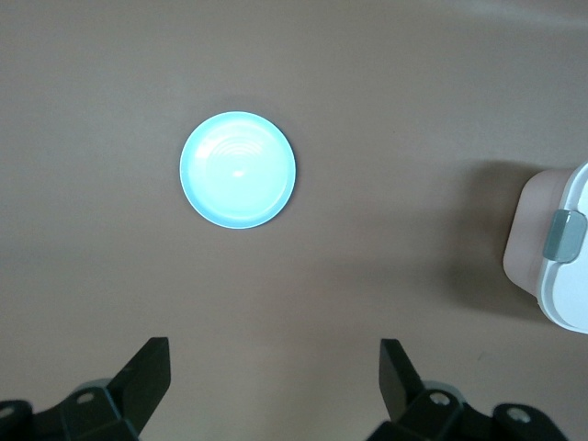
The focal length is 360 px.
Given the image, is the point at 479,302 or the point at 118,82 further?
the point at 479,302

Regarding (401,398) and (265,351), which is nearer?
(401,398)

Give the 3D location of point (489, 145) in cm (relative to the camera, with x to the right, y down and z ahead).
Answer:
(31.2, -12.8, 57.5)

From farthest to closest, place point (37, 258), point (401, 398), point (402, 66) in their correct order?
point (37, 258), point (402, 66), point (401, 398)

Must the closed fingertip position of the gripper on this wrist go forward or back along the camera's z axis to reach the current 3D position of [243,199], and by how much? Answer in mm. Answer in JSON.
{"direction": "forward", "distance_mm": 420}

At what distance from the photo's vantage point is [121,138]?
22.77 inches

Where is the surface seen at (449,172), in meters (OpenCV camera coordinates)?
(0.250, -0.085, 0.582)

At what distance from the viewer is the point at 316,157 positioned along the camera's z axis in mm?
580

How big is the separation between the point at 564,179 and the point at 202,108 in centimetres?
53.2

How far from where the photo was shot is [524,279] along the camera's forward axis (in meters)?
0.53

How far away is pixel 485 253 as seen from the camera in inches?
23.61

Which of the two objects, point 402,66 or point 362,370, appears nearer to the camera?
point 402,66

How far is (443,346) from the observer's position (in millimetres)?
624

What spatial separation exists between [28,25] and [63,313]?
0.47 metres

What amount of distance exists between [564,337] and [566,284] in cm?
24.6

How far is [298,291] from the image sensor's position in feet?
2.01

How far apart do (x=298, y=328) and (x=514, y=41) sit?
0.58m

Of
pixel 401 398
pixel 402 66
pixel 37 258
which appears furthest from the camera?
pixel 37 258

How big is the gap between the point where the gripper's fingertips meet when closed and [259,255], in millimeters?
443

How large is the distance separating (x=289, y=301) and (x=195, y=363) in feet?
0.67

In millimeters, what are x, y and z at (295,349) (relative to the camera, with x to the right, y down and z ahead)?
(-3, 221, 627)

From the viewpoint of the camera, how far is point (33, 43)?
559 millimetres

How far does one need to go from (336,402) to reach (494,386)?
0.28 metres

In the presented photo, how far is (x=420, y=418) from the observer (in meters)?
0.10

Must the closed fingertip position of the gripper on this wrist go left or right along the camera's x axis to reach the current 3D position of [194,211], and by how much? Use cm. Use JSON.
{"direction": "left", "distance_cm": 16.1}

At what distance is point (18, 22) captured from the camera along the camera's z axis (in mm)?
555

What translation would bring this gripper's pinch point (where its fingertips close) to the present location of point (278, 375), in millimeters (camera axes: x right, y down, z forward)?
(-22, 208, 470)
